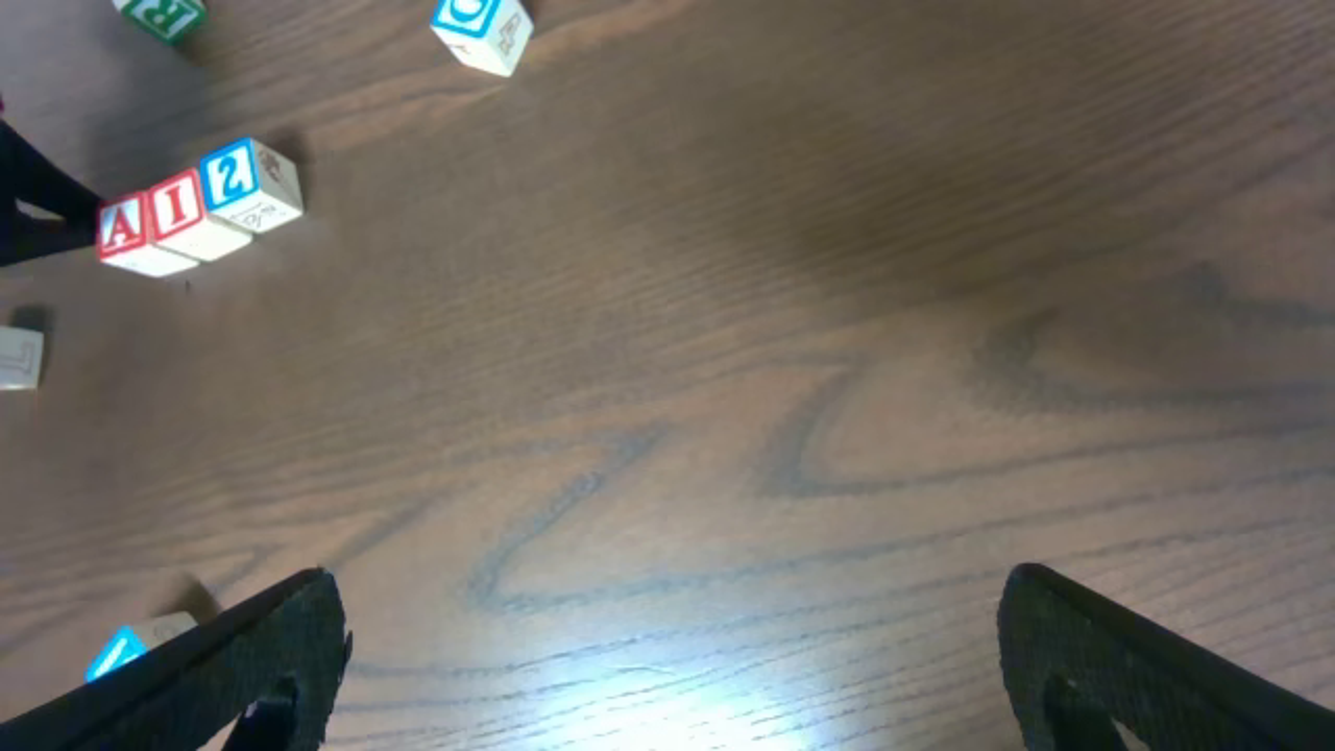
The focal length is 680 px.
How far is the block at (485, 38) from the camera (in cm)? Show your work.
True size ≈ 3.9 cm
Edges: (443, 38), (528, 38)
Size in the image = 528 - 443 = 85 px
Distance from the camera = focal length * true size / size in the image = 680 * 3.9 / 85 = 31.2 cm
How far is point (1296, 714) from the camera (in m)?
0.057
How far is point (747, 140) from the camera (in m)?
0.294
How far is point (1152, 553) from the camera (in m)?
0.240
